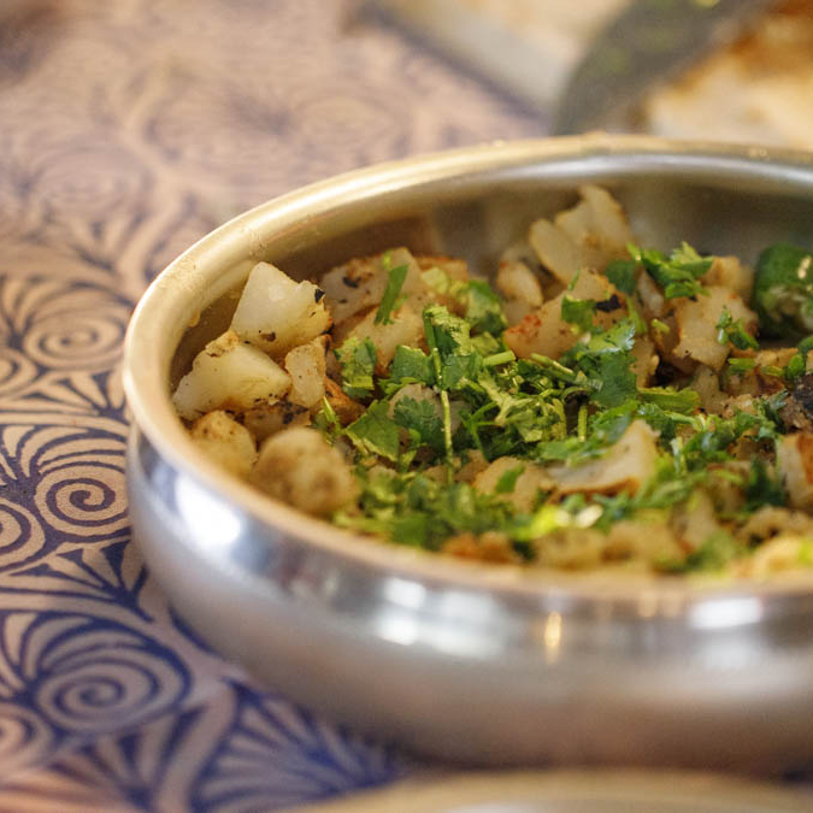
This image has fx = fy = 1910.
what depth is the chopped potato cube at <229, 380> at
Answer in a sentence. In camera coordinates, the chopped potato cube at <229, 380> has a depth of 35.9 centimeters.
Length of the straight line joining the chopped potato cube at <229, 380> and the spot at <410, 644>? Answer in a sentence. The actual distance between the chopped potato cube at <229, 380> and the spot at <410, 644> is close to 8.0 centimeters.
The spot at <543, 278>: less than 80 centimeters from camera? (Y/N) Y
Depth of the spot at <734, 201> from the viewer? Answer in a sentence. The z-distance from the camera to the spot at <734, 201> is 42.5 centimeters.
